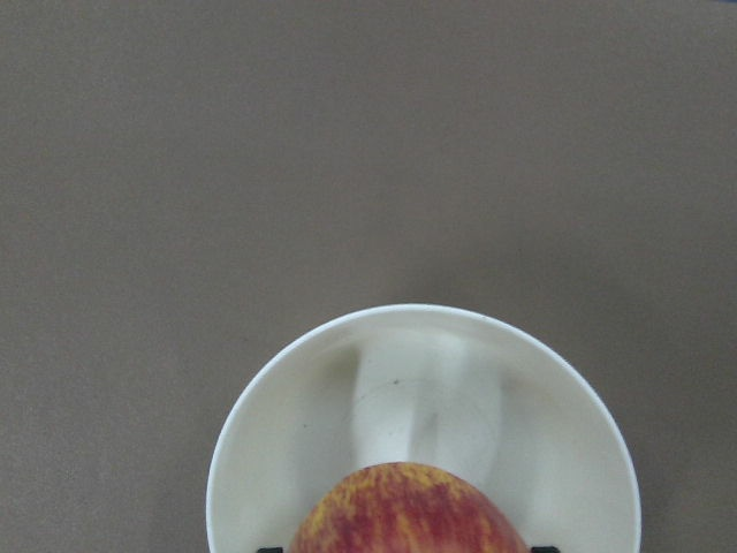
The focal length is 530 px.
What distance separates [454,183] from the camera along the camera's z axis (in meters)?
0.199

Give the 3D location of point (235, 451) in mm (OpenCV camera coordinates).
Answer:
(-41, 53, 163)

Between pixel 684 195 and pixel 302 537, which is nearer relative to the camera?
pixel 302 537

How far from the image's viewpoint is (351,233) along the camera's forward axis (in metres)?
0.202

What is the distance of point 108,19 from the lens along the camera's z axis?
8.14 inches

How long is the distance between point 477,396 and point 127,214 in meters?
0.149

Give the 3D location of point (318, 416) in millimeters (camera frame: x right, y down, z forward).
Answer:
(-18, 49, 191)

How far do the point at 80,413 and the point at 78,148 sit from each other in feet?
0.341

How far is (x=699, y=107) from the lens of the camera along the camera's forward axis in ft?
0.633

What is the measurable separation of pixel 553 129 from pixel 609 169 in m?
0.025

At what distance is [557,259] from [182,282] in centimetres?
14.2

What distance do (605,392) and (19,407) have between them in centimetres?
22.6

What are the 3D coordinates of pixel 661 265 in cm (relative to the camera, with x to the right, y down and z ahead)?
(10.7, -0.5, 19.4)

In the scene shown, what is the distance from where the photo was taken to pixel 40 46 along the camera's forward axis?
20.9 centimetres

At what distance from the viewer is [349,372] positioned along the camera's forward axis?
0.623 ft

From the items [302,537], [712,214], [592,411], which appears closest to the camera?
[302,537]

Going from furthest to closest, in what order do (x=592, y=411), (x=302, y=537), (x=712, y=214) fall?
1. (x=712, y=214)
2. (x=592, y=411)
3. (x=302, y=537)

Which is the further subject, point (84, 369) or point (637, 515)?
point (84, 369)

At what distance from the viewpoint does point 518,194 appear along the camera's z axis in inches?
7.77

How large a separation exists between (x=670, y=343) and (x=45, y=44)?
0.264 m

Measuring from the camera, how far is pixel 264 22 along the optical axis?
20.3 centimetres

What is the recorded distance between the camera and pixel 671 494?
195 millimetres

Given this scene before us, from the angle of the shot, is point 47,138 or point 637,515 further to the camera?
point 47,138
